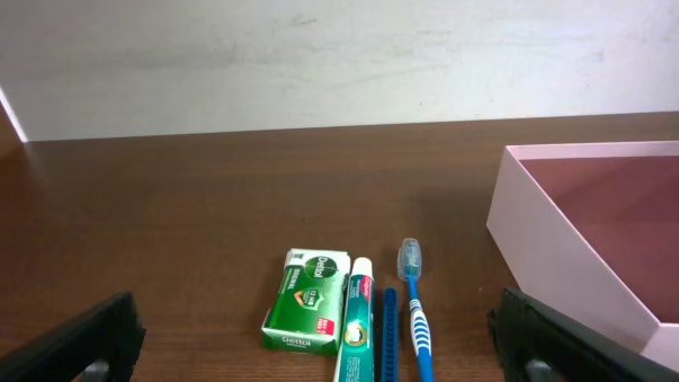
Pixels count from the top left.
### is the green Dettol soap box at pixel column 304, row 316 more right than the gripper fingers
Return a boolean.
false

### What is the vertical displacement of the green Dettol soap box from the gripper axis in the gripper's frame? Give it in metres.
down: 0.134

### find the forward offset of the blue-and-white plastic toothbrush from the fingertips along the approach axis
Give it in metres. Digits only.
0.193

